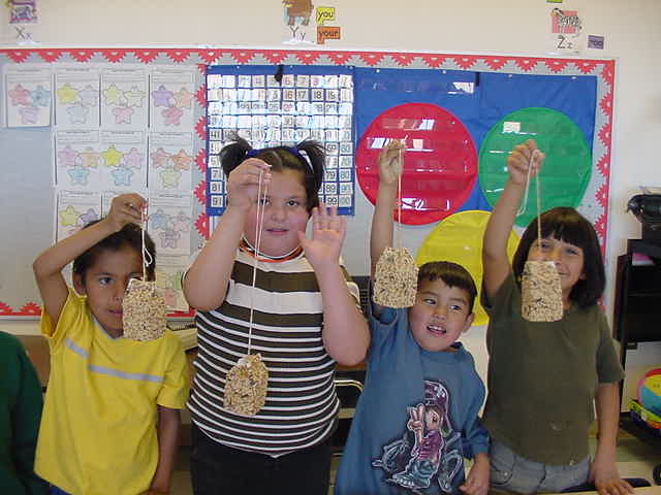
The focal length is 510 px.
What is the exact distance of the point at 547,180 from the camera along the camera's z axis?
2.57 metres

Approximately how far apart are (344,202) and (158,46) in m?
1.12

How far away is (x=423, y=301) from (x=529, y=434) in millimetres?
405

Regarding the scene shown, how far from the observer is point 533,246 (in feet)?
4.21

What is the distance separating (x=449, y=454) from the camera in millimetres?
1144

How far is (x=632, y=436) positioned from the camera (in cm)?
268

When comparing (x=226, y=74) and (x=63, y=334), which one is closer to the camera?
(x=63, y=334)

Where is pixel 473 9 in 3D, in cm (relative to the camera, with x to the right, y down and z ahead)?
(68, -113, 244)

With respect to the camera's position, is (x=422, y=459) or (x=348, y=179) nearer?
(x=422, y=459)

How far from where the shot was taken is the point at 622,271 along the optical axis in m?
2.60

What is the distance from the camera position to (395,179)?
1116 millimetres

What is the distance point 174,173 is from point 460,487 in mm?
1844

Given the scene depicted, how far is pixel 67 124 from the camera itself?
93.5 inches

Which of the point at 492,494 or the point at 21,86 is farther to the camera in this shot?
the point at 21,86

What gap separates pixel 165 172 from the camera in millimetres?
2412

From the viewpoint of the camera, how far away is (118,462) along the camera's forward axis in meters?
1.13

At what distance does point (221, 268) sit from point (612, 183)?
2.35 m

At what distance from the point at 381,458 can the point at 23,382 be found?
2.85 ft

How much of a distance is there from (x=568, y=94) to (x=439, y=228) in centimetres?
91

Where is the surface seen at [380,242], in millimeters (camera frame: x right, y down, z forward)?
(111, -10, 1136)

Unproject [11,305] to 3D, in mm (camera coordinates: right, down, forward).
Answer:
(-1512, 277, 2441)
